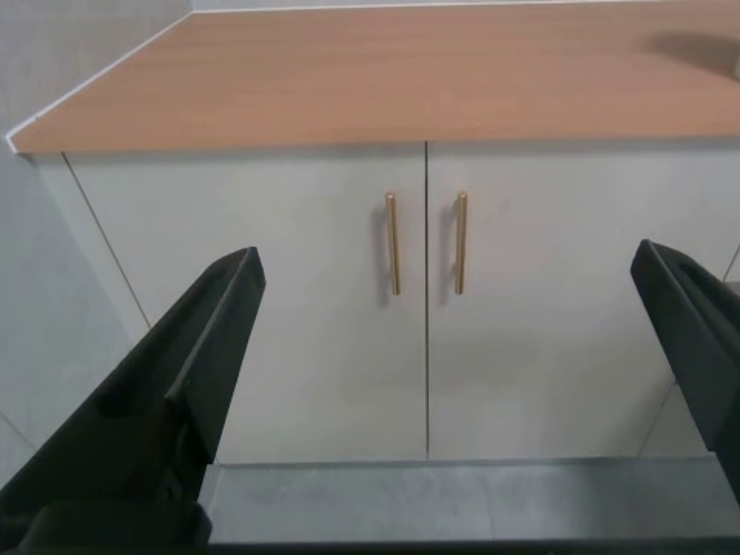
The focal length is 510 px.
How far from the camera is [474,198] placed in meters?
0.577

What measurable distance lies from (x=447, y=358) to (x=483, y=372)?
6.8 centimetres

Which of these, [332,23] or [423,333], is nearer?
[423,333]

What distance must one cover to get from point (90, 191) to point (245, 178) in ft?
0.611

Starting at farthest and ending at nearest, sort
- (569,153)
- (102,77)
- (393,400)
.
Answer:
(393,400)
(102,77)
(569,153)

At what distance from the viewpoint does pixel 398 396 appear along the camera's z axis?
2.765 feet

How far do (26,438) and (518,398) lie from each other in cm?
67.6

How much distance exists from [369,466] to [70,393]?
25.30 inches

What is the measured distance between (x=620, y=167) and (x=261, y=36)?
2.041ft

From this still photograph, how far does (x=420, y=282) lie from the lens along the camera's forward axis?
0.670 meters

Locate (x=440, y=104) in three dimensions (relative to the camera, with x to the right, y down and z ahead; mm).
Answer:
(80, -197, 570)

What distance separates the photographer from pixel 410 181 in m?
0.567

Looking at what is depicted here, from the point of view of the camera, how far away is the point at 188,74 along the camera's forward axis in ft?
2.303

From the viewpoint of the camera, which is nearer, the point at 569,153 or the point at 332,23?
the point at 569,153

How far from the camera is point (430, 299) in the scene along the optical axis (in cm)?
68.8

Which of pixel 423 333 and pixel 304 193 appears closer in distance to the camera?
pixel 304 193

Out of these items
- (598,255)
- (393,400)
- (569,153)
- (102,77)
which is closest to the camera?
(569,153)

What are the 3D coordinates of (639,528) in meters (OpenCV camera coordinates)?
(0.521, 0.487, 0.926)

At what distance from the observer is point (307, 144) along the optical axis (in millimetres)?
538

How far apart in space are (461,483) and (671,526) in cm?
41.8

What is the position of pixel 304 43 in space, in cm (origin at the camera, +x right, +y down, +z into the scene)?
(-10.3, -37.1, 81.6)

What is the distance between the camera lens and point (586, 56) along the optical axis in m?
0.703

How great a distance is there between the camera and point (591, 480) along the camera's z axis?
1027 mm
